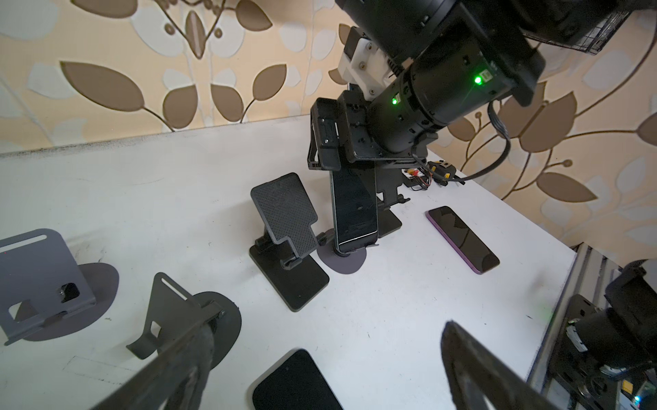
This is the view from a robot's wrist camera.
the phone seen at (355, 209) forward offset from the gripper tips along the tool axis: 0.220m
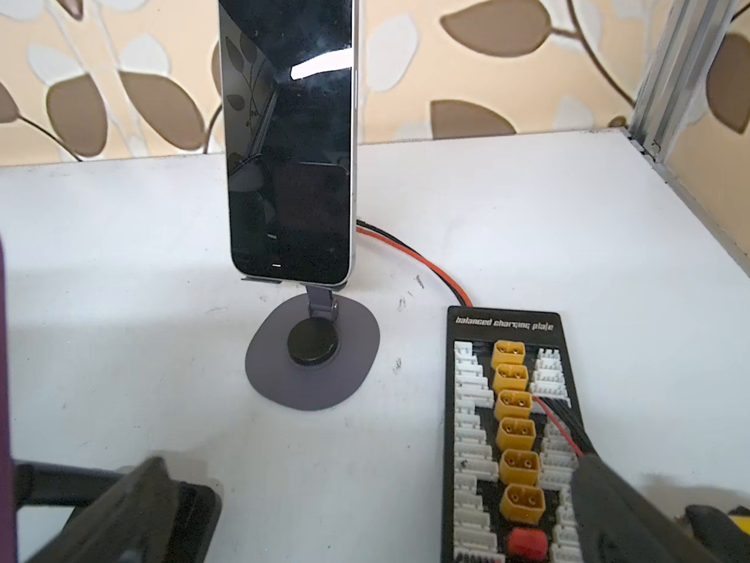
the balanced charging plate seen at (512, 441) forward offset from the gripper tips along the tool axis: 0.069m
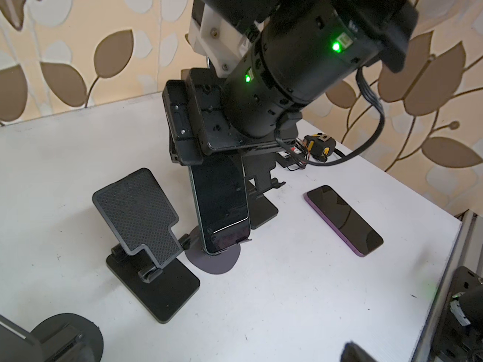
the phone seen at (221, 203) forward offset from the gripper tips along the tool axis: 0.213m
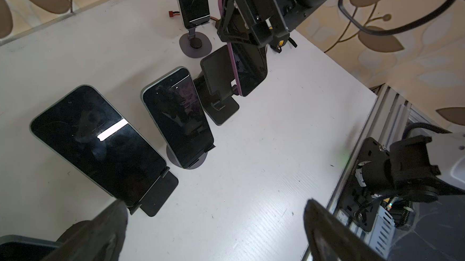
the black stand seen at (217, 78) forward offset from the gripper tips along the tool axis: 0.253m
